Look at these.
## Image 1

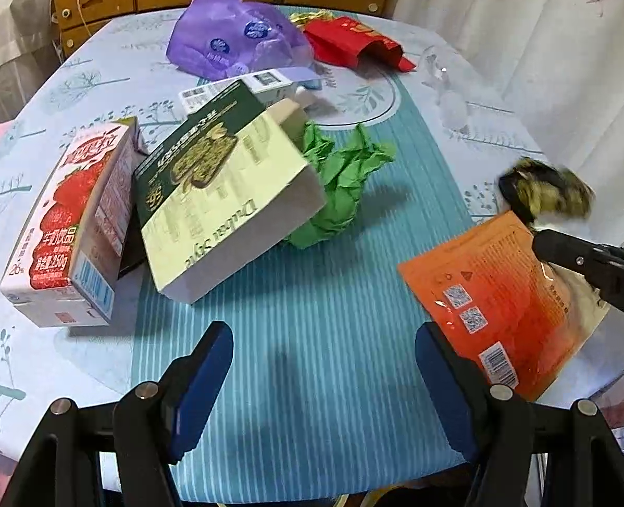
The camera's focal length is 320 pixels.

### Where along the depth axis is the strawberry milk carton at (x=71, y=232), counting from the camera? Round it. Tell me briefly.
0.11 m, roughly.

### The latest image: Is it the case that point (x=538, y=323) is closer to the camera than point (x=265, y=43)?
Yes.

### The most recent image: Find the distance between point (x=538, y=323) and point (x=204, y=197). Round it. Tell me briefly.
I get 0.19 m.

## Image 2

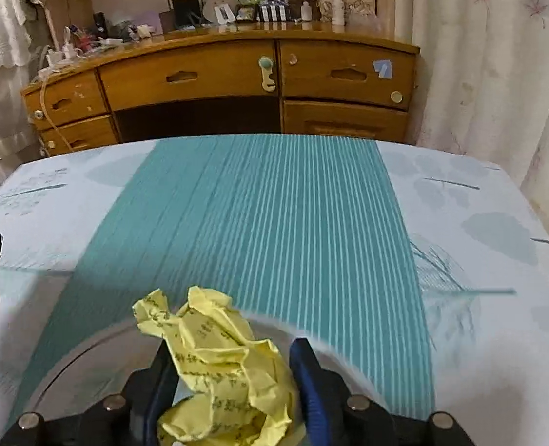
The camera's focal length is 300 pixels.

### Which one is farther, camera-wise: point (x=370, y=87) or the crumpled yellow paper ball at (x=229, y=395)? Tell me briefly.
Point (x=370, y=87) is deeper.

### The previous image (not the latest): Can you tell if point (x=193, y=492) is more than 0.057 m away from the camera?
Yes.

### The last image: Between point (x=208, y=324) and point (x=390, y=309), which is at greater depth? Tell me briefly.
Point (x=390, y=309), by depth.

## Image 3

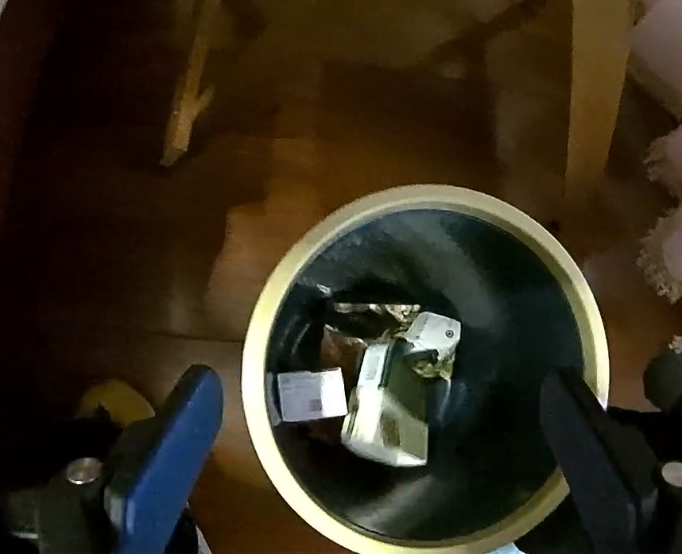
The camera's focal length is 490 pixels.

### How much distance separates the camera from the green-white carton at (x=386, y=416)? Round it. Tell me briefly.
I'd estimate 0.43 m.

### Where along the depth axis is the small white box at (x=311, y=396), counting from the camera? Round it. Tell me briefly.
Its depth is about 0.37 m.

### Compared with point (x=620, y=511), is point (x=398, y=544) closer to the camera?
No.

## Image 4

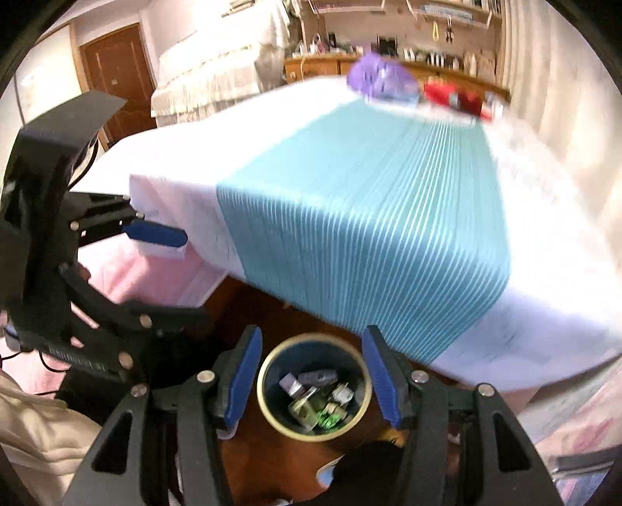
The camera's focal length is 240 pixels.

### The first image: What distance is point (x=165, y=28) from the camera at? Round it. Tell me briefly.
Point (x=165, y=28) sits about 0.36 m away.

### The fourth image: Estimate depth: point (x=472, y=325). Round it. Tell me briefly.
0.14 m, roughly.

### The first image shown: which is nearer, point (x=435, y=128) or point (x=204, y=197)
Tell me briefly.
point (x=204, y=197)

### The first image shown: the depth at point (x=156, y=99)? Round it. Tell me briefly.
It's 0.25 m away.

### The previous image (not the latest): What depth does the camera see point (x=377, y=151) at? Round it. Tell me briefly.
About 0.57 m.

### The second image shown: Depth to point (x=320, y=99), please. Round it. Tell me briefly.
Its depth is about 0.71 m.

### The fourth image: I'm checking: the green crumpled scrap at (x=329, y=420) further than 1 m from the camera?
No.

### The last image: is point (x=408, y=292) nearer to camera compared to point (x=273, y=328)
Yes.

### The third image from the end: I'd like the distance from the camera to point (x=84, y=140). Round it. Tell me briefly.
About 0.79 m.

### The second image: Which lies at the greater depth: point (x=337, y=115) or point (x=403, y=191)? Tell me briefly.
That's point (x=337, y=115).

